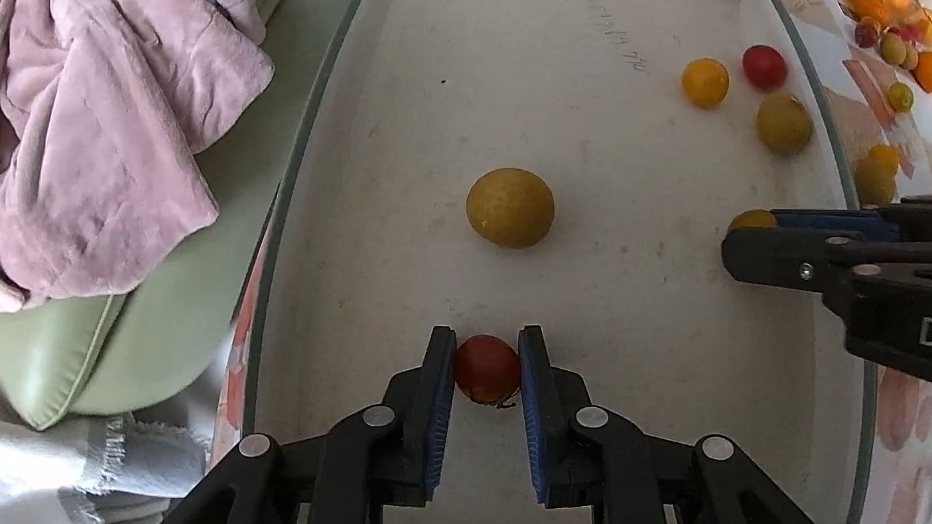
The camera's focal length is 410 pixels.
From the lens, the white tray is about 171 millimetres away.
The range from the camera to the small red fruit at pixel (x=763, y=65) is 156 millimetres.
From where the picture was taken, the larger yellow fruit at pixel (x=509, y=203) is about 121 millimetres away.
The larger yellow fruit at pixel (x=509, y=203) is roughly 27 millimetres across.
